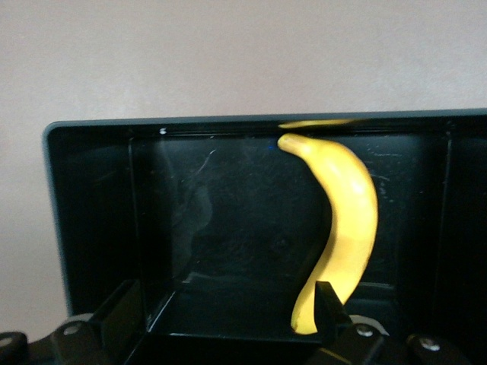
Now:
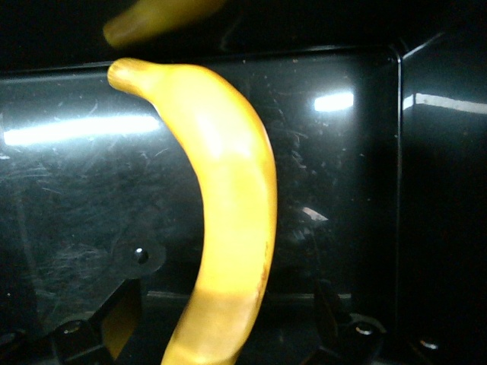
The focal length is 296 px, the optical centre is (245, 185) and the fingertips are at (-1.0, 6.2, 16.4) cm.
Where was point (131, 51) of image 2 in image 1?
[291, 129]
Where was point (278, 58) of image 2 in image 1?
[376, 134]
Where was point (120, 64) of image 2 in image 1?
[288, 137]
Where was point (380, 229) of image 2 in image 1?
[429, 236]
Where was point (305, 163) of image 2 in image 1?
[386, 195]
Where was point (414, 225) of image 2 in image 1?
[451, 235]
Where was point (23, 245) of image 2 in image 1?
[211, 233]
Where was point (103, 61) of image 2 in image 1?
[270, 131]
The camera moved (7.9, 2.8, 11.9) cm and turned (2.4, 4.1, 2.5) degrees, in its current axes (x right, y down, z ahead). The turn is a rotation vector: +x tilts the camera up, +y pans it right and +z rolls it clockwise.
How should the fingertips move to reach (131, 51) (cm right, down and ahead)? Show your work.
In image 1: (291, 129)
Lens distortion: small
With the camera's turn undone = (291, 129) rotated by (-2.4, -4.1, -2.5) degrees = (267, 141)
Shift in x = 267 - 131 = 136 px
Pixels from centre = 267 - 245 = 22 px
Depth = (focal length * move right - pixels from centre * move ahead) / shift = (296 * 7.9 - 22 * 11.9) / 136 = (2338.4 - 261.8) / 136 = 2076.6 / 136 = 15.3 cm
Right of the camera = (x - centre x) * depth / focal length = (131 - 245) * 15.3 / 296 = -5.9 cm
Down from the camera = (y - centre y) * depth / focal length = (51 - 185) * 15.3 / 296 = -6.9 cm
From the fingertips = (right, down, depth) - fingertips = (-5.9, -6.9, 15.3) - (-1.0, 6.2, 16.4) = (-4.9, -13.1, -1.1) cm
Would the fingertips close on that exact spot? no
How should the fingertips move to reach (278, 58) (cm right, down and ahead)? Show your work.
In image 1: (376, 134)
Lens distortion: small
With the camera's turn undone = (376, 134) rotated by (-2.4, -4.1, -2.5) degrees = (349, 143)
Shift in y = 143 - 58 = 85 px
Pixels from centre = 143 - 185 = -42 px
Depth = (focal length * move down - pixels from centre * move ahead) / shift = (296 * 2.8 - (-42) * 11.9) / 85 = (828.8 - (-499.8)) / 85 = 1328.6 / 85 = 15.6 cm
Right of the camera = (x - centre x) * depth / focal length = (278 - 245) * 15.6 / 296 = 1.7 cm
Down from the camera = (y - centre y) * depth / focal length = (58 - 185) * 15.6 / 296 = -6.7 cm
From the fingertips = (right, down, depth) - fingertips = (1.7, -6.7, 15.6) - (-1.0, 6.2, 16.4) = (2.7, -12.9, -0.8) cm
Would the fingertips close on that exact spot? no
